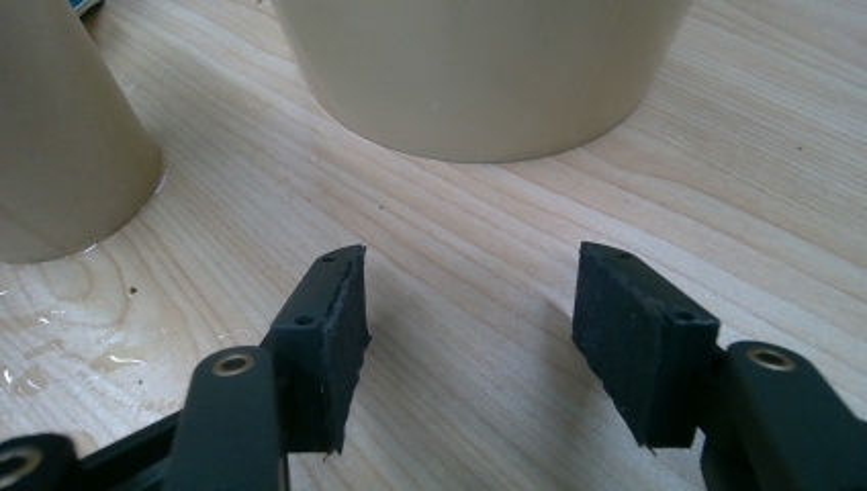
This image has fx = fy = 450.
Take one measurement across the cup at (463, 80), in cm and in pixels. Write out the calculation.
Actual size ≈ 10.8 cm
Endpoints: (307, 80), (651, 80)
Apparent size = 651 - 307 = 344 px
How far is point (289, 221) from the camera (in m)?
0.127
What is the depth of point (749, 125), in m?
0.145
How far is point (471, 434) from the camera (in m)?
0.098
